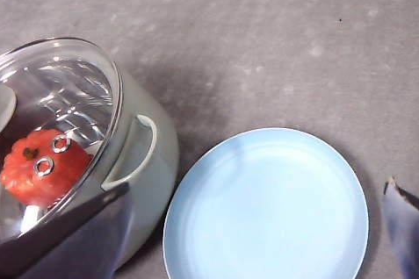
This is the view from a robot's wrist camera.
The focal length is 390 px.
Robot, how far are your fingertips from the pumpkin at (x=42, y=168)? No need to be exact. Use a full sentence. The distance separating the pumpkin at (x=42, y=168) from the fingertips is 32 centimetres.
